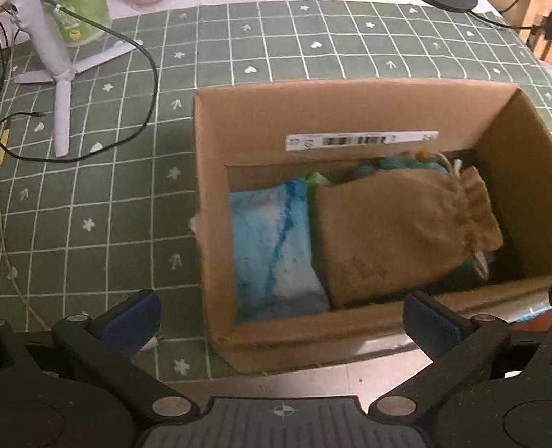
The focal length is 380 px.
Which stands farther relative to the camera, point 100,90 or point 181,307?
point 100,90

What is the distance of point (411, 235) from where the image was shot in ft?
0.848

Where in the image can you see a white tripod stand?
(56, 71)

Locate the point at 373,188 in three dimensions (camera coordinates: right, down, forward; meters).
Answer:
(0.073, -0.026, 0.279)

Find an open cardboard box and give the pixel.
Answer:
(337,112)

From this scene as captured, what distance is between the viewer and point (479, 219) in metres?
0.245

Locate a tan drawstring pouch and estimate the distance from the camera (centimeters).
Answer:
(399, 234), 26.3 centimeters

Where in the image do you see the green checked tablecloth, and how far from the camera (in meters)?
[108, 183], 0.392 meters

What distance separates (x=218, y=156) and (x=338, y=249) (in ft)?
0.366

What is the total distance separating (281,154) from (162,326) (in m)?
0.189

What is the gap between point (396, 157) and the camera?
309mm

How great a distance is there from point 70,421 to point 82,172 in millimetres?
403

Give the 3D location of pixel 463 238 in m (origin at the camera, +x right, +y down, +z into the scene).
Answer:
(0.133, 0.011, 0.246)

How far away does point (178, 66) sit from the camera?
468mm

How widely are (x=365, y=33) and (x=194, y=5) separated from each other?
276mm

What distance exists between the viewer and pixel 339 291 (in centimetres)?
27.1

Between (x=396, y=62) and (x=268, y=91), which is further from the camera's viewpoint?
(x=396, y=62)

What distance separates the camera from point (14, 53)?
0.490 meters

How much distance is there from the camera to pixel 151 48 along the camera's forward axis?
1.587 feet

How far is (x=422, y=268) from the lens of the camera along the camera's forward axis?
0.831 ft
